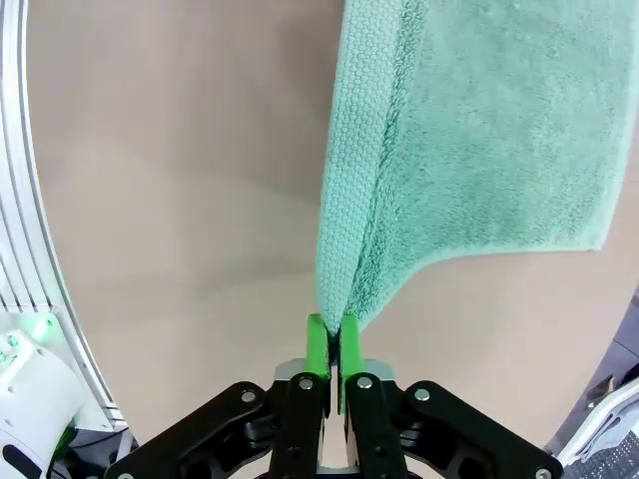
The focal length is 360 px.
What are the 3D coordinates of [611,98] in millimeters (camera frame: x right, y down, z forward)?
(243, -121, 212)

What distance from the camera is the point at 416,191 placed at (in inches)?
8.71

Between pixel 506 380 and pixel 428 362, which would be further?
pixel 506 380

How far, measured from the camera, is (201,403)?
0.279m

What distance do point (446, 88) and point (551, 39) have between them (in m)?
0.101

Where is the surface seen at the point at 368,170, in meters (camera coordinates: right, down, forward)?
(0.017, -0.025, 0.122)

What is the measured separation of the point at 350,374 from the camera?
106 mm

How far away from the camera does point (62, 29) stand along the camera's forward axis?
14.5 centimetres

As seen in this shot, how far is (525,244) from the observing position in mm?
256

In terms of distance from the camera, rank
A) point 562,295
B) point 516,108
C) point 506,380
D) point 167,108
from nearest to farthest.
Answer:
point 167,108 < point 516,108 < point 562,295 < point 506,380

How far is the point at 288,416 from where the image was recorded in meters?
0.086

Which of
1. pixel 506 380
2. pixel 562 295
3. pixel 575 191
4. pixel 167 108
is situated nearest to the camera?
pixel 167 108

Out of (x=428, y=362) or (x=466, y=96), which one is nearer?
(x=466, y=96)

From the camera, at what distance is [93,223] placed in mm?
201

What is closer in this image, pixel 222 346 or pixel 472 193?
pixel 472 193

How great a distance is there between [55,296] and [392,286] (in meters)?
0.395

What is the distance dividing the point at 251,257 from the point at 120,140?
0.362 ft

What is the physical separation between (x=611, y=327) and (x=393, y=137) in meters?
0.395

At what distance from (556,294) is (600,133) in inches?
6.13

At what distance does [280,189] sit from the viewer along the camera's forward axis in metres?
0.211

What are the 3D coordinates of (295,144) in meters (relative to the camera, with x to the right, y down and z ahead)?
(-0.014, -0.057, 0.201)

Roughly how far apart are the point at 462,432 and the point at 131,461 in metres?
0.084

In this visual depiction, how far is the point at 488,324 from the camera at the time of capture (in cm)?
28.9
